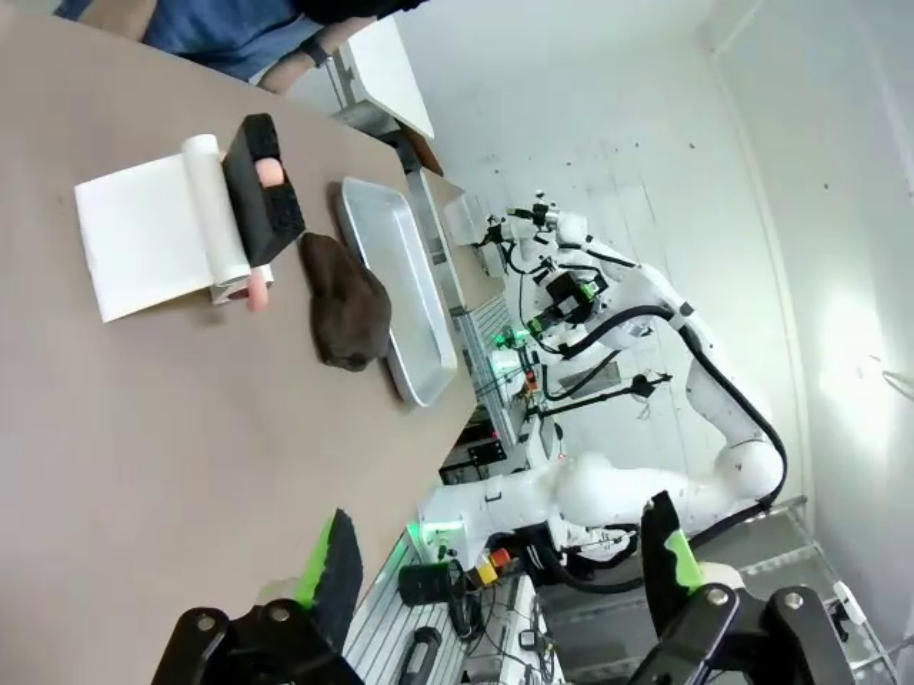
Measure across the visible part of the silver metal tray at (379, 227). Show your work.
Real size ≈ 36.6 cm
Edges: (363, 181), (438, 397)
Size in the image = √((438 − 363)² + (397 − 181)²) = 229 px
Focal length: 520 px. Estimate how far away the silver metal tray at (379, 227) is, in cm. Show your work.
Distance from the camera = focal length × real size ÷ size in the image = 520 × 36.6 ÷ 229 = 83.1 cm
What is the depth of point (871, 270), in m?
1.918
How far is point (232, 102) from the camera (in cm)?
50.4
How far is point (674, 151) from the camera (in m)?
3.374
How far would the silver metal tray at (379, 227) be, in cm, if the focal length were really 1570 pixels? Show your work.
Distance from the camera = focal length × real size ÷ size in the image = 1570 × 36.6 ÷ 229 = 250.9 cm
